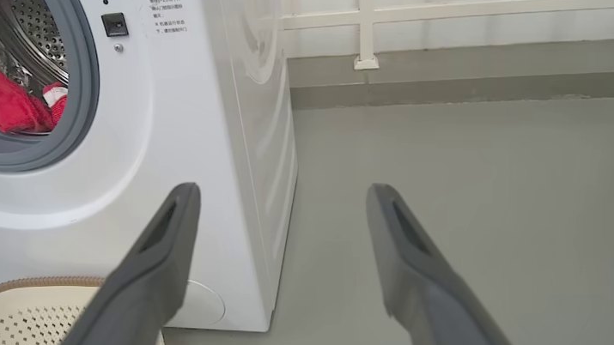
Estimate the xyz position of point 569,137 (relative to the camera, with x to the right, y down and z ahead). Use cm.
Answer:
(58.3, -7.8, 97.7)

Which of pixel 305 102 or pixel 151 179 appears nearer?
pixel 151 179

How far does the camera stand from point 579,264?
0.670m

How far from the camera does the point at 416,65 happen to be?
125.2 centimetres

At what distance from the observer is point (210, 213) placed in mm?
464

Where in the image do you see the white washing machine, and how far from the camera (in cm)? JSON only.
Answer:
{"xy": [201, 76], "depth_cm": 37.5}

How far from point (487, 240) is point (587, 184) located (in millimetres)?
266

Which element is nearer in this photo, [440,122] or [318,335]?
[318,335]

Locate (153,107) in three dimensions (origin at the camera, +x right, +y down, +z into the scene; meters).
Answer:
(-0.150, -0.063, 0.395)

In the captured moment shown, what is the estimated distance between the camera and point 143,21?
1.146 feet

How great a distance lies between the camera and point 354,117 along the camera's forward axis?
1165 mm

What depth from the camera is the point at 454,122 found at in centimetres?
108.7

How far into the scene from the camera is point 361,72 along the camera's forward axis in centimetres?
124.1

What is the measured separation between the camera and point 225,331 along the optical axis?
61.3 cm

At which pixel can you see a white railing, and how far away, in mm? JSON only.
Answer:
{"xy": [537, 3], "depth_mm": 1161}

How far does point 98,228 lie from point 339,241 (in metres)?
0.413

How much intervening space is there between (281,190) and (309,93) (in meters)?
0.555

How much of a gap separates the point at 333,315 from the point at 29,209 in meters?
0.441

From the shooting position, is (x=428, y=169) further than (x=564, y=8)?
No
